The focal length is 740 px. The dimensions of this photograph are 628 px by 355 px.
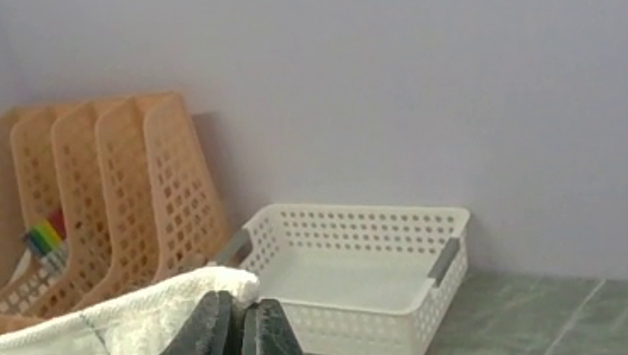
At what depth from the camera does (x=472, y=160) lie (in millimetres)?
856

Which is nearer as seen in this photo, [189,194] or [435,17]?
[435,17]

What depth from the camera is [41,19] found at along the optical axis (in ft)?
3.445

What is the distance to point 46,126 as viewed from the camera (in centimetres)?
105.6

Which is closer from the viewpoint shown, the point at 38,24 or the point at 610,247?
the point at 610,247

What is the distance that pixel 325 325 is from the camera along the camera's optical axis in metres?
0.799

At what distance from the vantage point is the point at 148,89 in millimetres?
1028

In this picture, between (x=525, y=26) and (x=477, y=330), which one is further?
(x=477, y=330)

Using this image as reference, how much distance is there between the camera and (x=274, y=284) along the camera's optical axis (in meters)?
0.987

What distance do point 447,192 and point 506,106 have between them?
0.135 metres

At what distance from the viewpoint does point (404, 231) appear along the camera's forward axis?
936 millimetres

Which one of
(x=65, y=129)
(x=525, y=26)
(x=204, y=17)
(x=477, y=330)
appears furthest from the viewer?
(x=65, y=129)

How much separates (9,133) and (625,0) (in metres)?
0.850

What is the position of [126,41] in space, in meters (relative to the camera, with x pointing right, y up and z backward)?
(-0.257, 0.184, -1.002)

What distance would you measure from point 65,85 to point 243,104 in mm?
314

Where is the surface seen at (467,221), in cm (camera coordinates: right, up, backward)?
(17.8, -5.3, -86.9)

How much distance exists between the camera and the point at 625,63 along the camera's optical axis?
733 mm

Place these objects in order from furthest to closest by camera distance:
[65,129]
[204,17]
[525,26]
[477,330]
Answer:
[65,129] → [204,17] → [477,330] → [525,26]

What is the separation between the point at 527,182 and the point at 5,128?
0.752m

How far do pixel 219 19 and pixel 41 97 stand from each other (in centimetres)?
38.1

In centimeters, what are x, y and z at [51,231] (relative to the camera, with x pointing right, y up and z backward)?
(-37.9, -7.9, -104.0)

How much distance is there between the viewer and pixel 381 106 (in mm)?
878

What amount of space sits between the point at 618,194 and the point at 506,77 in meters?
0.172
